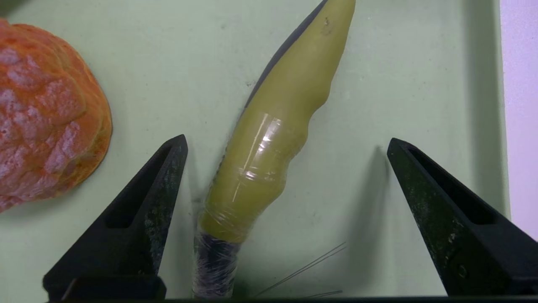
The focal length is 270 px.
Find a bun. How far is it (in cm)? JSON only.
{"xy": [46, 122], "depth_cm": 8.9}
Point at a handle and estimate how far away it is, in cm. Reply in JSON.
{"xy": [273, 143], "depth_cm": 10.3}
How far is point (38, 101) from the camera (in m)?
0.087
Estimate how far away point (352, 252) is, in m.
0.135
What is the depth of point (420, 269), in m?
0.136
